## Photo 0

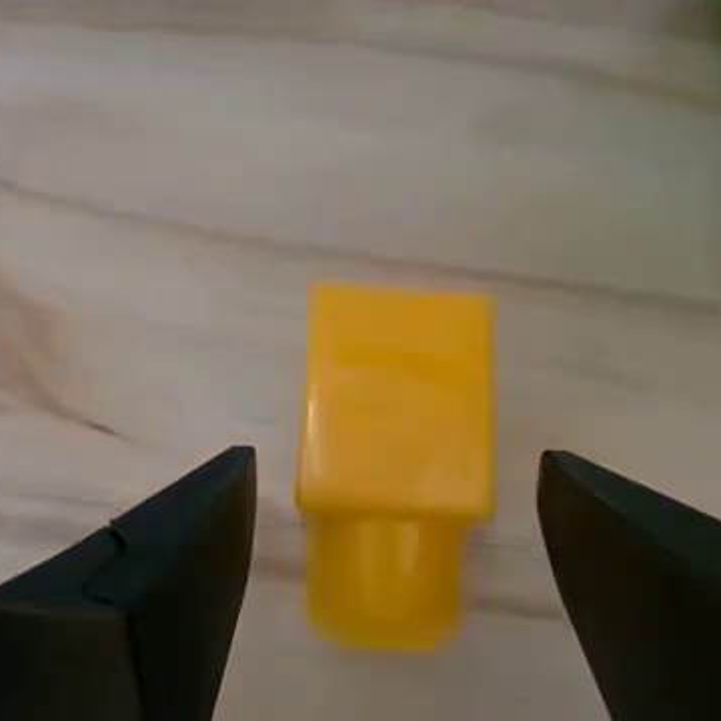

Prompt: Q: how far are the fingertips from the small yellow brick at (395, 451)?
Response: 0.4 centimetres.

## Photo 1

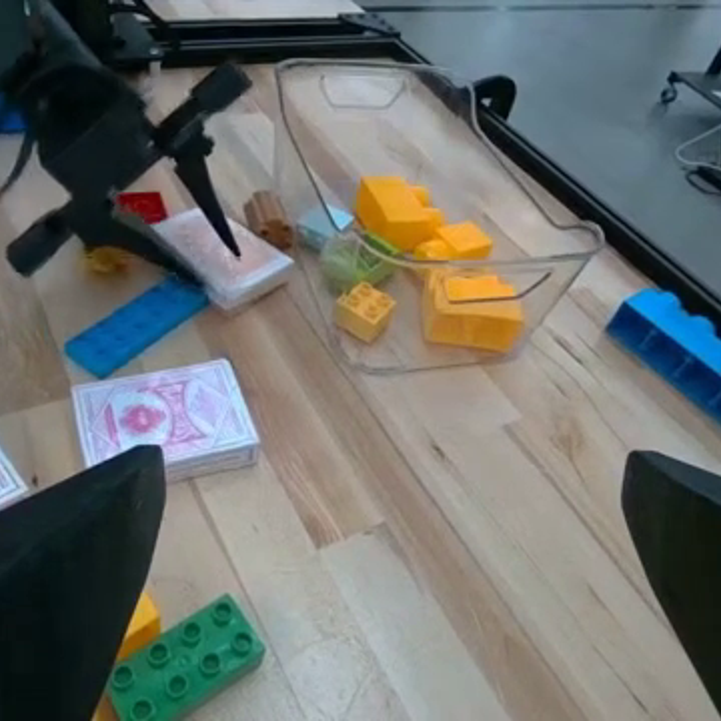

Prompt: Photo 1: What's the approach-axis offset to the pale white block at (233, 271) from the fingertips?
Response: 35.8 centimetres.

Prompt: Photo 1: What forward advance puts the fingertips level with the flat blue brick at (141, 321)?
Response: 31.0 centimetres.

